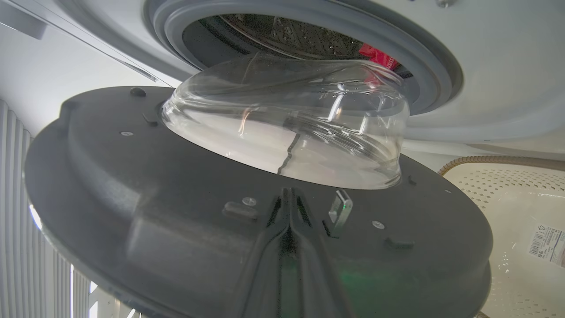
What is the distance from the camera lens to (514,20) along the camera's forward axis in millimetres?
91

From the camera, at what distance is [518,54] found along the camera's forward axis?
114 millimetres
